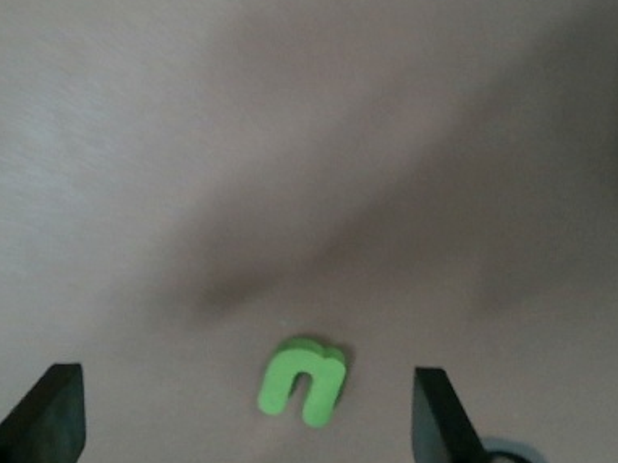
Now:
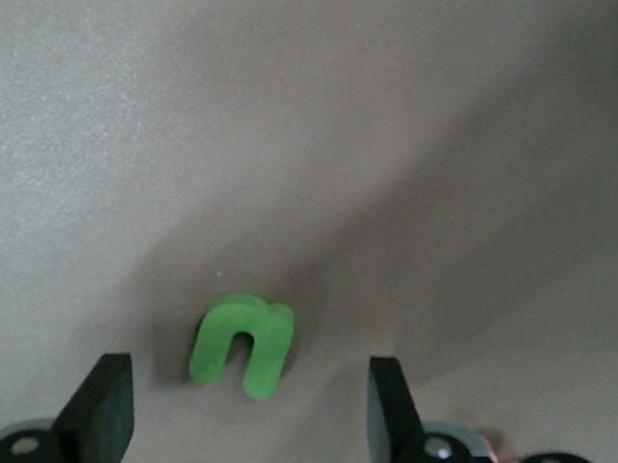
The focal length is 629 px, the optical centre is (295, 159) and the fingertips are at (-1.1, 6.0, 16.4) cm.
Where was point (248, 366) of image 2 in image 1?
[307, 399]
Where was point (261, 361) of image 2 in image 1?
[317, 396]
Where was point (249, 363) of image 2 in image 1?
[308, 397]
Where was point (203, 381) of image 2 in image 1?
[269, 410]
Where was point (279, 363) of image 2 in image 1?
[332, 397]
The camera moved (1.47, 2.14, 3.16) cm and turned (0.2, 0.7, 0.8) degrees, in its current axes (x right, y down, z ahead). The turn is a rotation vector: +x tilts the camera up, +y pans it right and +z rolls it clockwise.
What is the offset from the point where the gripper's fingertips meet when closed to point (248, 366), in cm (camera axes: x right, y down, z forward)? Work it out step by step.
Match in image 1: (307, 399)
Lens distortion: small
Without the rotation = (307, 399) rotated by (-0.2, -0.7, -0.8) degrees = (303, 401)
Shift in x = 303 - 248 = 55 px
Pixels from centre = 303 - 295 = 8 px
Depth = (focal length * move right - pixels from centre * move ahead) / shift = (629 * 1.47 - 8 * 3.16) / 55 = (924.63 - 25.28) / 55 = 899.35 / 55 = 16.4 cm
Right of the camera = (x - centre x) * depth / focal length = (248 - 295) * 16.4 / 629 = -1.2 cm
Down from the camera = (y - centre y) * depth / focal length = (366 - 159) * 16.4 / 629 = 5.4 cm
From the fingertips = (right, down, depth) - fingertips = (-1.2, 5.4, 16.4) - (-1.1, 6.0, 16.4) = (-0.1, -0.6, 0.0) cm
Between the fingers? yes
